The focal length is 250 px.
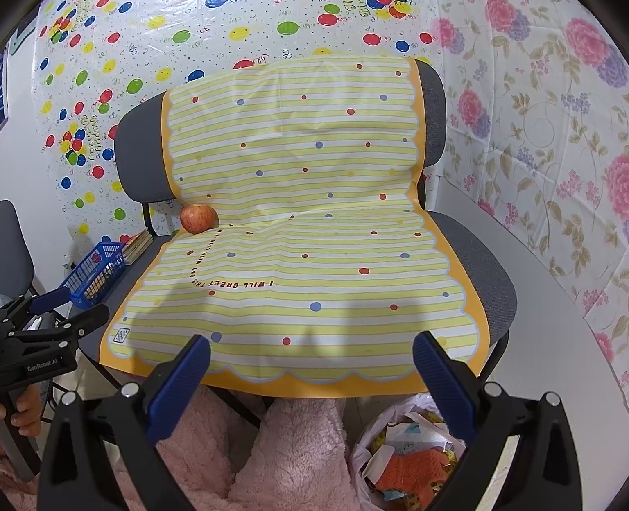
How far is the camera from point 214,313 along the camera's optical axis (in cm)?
31.6

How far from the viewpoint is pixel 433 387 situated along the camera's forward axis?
0.081 metres

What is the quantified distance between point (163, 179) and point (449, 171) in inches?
33.08

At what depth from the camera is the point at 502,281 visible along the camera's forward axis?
30.6cm

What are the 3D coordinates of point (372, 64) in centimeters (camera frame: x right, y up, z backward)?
(12.1, 40.2, -40.7)

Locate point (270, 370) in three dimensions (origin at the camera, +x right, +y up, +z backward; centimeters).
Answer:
(-5.1, -13.4, -27.0)

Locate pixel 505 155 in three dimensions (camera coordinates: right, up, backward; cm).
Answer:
(47.1, 25.3, -45.5)

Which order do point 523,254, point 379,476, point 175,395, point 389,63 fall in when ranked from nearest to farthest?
1. point 175,395
2. point 379,476
3. point 389,63
4. point 523,254

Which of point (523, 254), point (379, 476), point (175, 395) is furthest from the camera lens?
point (523, 254)

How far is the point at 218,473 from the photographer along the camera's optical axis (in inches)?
10.21

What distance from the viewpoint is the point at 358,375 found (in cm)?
25.8

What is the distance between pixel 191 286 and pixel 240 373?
0.173m

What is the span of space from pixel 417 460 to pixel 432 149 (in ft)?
1.979

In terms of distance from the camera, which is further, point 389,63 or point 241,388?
point 389,63

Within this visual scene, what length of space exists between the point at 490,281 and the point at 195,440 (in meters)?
0.508

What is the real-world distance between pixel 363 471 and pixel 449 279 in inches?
12.90

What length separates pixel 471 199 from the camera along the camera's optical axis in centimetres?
63.9

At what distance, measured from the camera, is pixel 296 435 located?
11.41 inches

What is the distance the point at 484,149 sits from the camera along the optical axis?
0.526 metres

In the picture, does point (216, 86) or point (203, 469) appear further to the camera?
point (216, 86)

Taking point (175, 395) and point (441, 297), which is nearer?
point (175, 395)

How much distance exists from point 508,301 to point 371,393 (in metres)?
0.235

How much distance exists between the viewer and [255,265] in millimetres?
387
